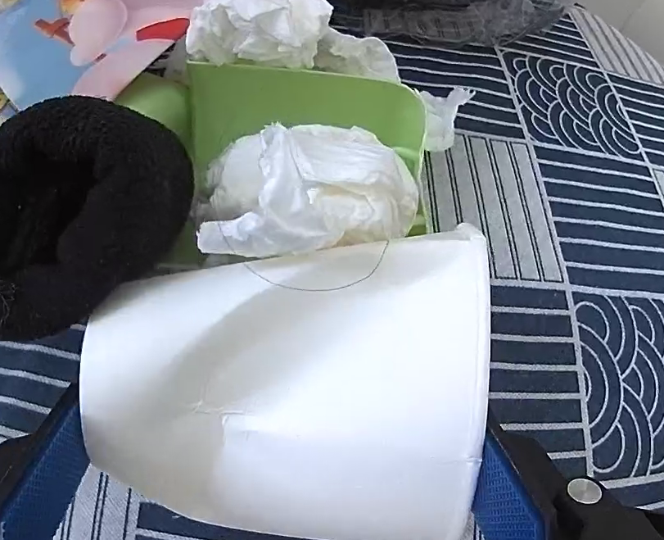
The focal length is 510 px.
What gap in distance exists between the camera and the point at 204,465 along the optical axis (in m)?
0.102

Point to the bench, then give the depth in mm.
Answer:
(633,237), 196 mm

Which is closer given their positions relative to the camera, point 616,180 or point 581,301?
point 581,301

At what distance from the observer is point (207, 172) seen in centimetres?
15.2

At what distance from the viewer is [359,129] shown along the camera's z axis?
0.154 meters

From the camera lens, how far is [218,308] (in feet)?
0.345

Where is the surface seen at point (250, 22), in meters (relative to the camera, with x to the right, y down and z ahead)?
(-0.024, -0.077, 0.142)

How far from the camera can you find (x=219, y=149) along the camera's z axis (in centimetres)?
15.7

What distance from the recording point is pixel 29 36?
0.489 feet

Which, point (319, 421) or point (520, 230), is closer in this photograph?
point (319, 421)

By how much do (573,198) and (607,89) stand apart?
0.329 feet

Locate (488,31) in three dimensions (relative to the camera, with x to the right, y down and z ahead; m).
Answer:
(0.086, -0.124, 0.238)

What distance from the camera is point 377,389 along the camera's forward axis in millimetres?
97

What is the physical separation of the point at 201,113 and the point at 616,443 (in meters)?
0.183

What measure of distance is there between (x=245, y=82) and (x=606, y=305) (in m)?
0.156

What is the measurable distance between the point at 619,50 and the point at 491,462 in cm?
30.2

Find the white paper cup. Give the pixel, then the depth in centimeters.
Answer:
[297, 376], 10.0 centimeters

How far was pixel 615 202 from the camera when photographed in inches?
8.05

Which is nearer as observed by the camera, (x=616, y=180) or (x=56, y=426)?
(x=56, y=426)
